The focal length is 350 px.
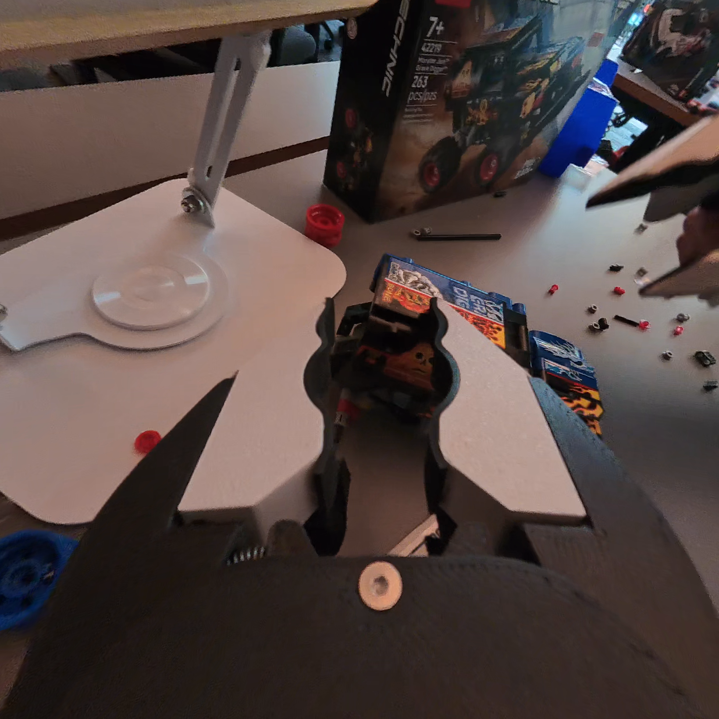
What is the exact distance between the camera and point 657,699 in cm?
4.0

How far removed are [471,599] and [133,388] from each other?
0.20 m

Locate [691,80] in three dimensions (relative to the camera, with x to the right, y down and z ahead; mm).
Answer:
(1117, -940, 1054)

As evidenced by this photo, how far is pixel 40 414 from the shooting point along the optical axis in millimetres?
183

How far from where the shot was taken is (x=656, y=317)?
1.088 ft

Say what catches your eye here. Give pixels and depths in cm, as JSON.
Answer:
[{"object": "red wheel hub", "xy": [324, 225], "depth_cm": 28.2}, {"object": "blue wheel hub", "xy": [3, 580], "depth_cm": 14.3}, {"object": "Lego box", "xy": [463, 79], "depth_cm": 24.2}, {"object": "black axle", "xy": [458, 236], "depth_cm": 32.8}, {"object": "partly built Lego truck", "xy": [399, 361], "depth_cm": 14.9}]

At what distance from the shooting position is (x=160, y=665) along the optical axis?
0.05 m

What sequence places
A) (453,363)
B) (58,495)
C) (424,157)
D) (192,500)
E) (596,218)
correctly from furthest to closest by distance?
(596,218), (424,157), (58,495), (453,363), (192,500)

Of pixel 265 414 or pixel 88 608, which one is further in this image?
pixel 265 414

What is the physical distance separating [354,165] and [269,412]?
0.27 m

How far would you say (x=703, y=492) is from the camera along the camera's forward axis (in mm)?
235

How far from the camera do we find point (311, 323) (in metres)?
0.12

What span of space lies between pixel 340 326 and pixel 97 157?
28.0 cm

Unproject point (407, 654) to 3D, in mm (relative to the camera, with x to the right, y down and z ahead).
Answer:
(6, 36, 45)

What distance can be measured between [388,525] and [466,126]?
0.31 meters

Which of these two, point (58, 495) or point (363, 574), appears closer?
point (363, 574)

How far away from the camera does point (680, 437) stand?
0.26 metres

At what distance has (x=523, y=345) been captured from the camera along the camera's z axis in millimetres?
157
